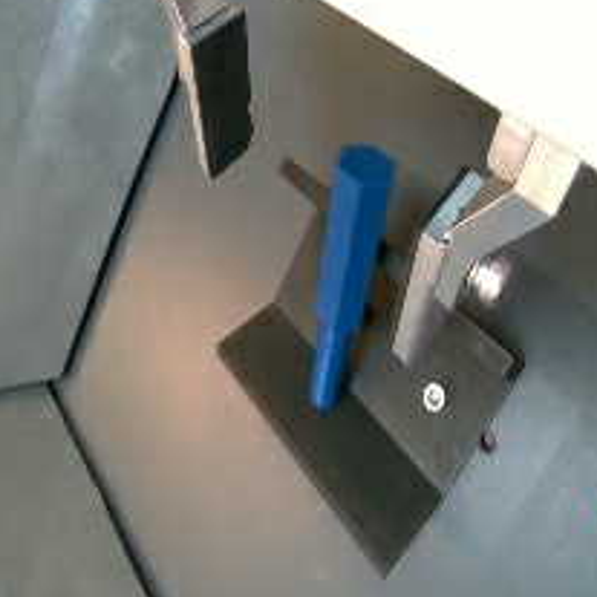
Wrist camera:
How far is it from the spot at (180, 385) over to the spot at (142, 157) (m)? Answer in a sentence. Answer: Measured in 3D, the distance from the spot at (180, 385) to the spot at (142, 157) is 0.131 m.
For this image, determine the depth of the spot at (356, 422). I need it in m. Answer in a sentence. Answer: From where the picture was taken, the spot at (356, 422) is about 0.222 m away.
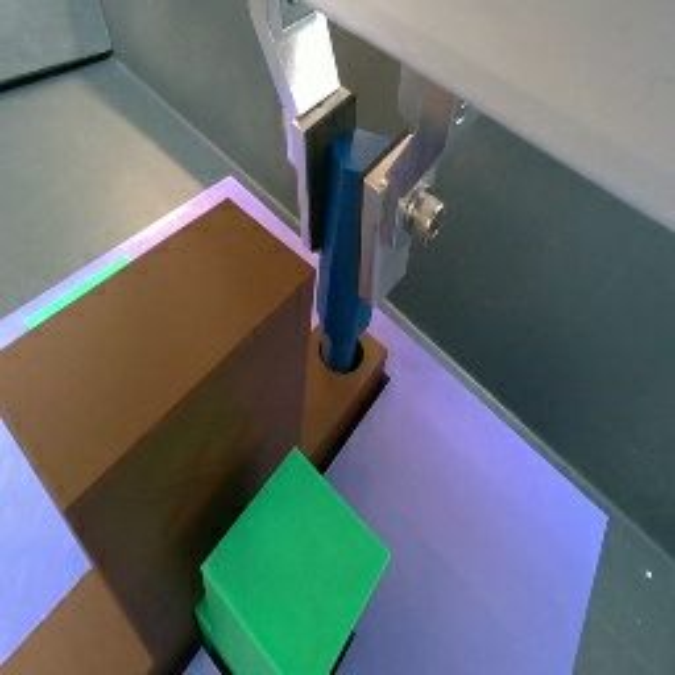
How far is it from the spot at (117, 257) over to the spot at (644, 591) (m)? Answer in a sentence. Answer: Measured in 3D, the distance from the spot at (117, 257) to the spot at (644, 591) is 0.298 m.
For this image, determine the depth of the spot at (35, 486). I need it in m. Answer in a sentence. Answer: From where the picture was taken, the spot at (35, 486) is about 0.137 m away.
